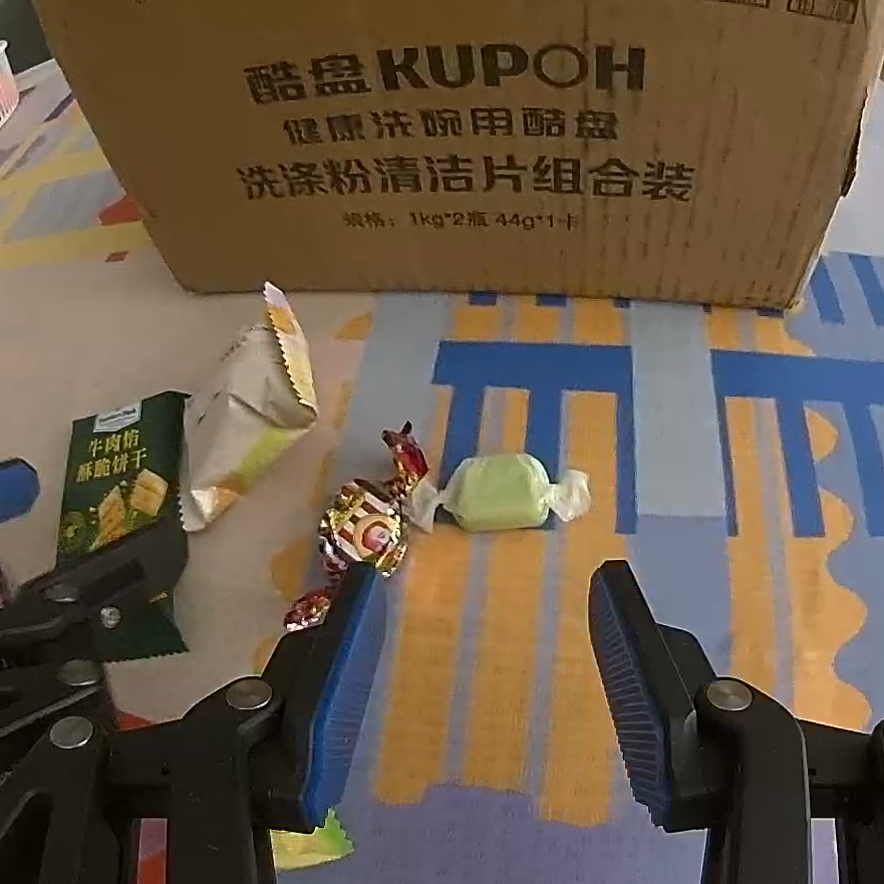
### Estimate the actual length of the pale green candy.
about 0.03 meters

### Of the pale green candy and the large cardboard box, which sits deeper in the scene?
the pale green candy

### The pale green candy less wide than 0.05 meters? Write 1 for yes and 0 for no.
1

